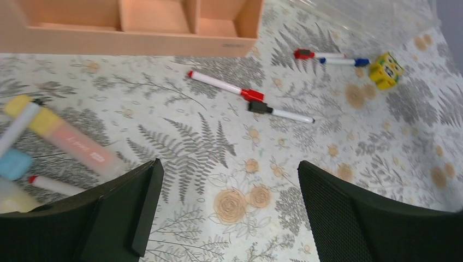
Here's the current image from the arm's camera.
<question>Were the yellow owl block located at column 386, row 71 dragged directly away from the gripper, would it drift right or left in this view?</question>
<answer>right</answer>
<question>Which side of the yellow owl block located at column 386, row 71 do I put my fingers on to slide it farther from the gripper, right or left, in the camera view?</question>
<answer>left</answer>
